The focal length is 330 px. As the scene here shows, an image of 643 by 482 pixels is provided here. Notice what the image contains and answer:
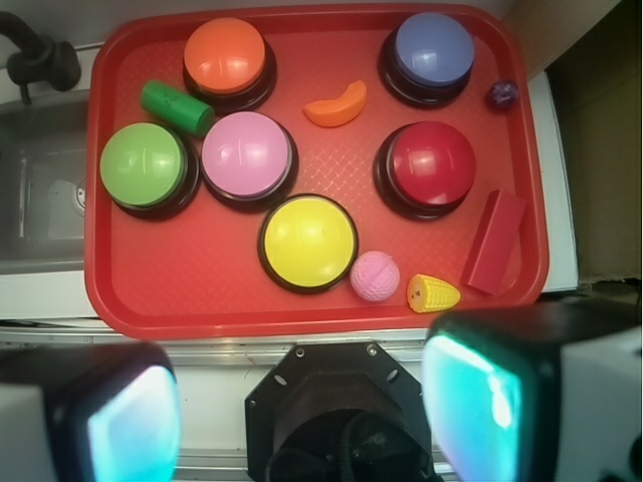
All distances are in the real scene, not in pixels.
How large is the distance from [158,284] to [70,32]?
263mm

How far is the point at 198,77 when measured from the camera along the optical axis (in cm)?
27.1

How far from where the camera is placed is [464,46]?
0.277 meters

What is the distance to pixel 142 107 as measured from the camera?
0.991ft

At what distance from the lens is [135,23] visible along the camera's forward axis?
29.6 cm

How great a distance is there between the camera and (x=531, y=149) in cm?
29.3

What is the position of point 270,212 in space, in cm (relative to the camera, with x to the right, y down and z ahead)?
(-2.9, -2.8, 28.0)

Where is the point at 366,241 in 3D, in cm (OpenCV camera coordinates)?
(5.4, -0.4, 29.5)

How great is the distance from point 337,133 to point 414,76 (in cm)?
8.1

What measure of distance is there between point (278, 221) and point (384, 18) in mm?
226

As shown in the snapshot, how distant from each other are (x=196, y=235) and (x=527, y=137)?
31.7 centimetres

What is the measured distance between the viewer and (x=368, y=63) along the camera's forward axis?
31.0 cm

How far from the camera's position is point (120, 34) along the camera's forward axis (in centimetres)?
29.5

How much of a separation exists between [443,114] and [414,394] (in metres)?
0.252

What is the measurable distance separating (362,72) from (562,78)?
8.21 inches

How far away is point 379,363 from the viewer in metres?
0.274

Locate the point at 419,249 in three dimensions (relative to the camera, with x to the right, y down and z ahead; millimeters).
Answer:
(102, 3, 295)

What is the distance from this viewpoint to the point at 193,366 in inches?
11.32
